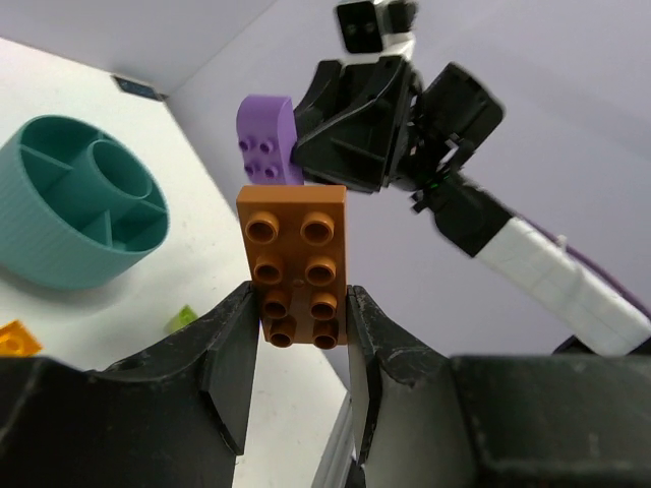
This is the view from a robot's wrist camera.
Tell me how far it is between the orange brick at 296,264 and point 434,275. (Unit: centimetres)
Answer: 66.9 cm
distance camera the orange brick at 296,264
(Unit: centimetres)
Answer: 12.7 cm
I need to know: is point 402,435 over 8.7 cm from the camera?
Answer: no
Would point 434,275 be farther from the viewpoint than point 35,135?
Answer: yes
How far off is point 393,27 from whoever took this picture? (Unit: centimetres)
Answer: 31.4 cm
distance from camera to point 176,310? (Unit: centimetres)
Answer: 49.8 cm
